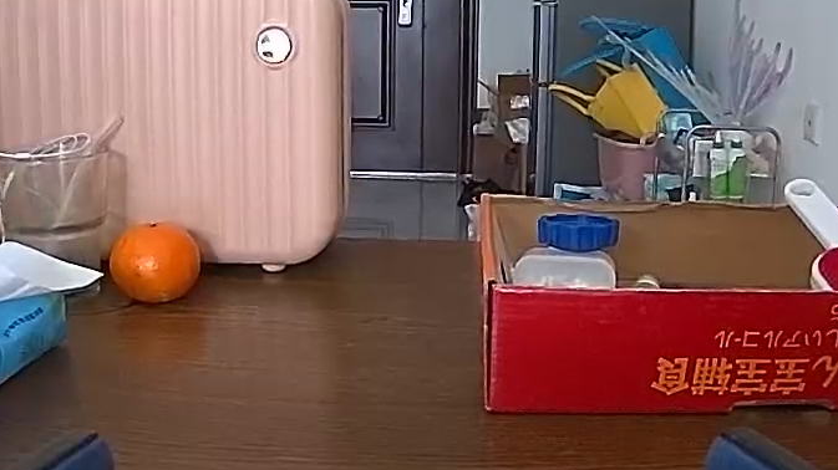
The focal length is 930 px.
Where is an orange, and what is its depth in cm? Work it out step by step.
Pixel: (157, 261)
Edges: (108, 264), (201, 264)
Size in pixels = 201 - 108 = 93 px
Actual size ≈ 6.6 cm
Depth = focal length · actual size / size in pixels = 930 · 6.6 / 93 = 66.0 cm
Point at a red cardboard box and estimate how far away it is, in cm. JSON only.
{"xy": [761, 364], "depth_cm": 46.4}
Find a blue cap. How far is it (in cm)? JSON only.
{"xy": [578, 229], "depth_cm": 59.6}
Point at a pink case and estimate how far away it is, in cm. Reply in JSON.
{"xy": [163, 115], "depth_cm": 68.8}
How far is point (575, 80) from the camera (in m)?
3.119
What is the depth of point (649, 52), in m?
2.721
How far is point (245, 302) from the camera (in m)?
0.653
